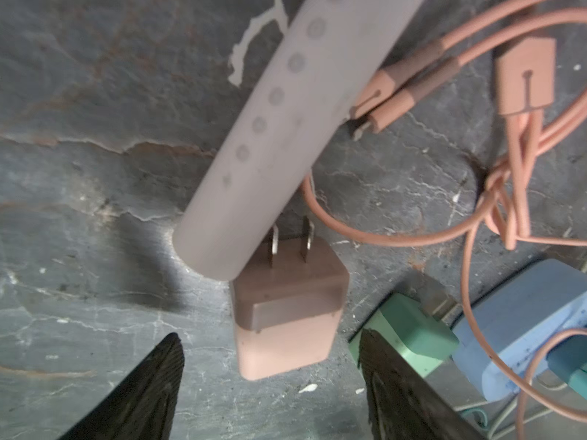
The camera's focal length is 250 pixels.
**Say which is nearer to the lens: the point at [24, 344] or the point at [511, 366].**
point at [24, 344]

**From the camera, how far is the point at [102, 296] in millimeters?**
86

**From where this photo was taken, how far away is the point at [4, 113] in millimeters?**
54

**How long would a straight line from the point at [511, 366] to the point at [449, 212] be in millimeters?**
132

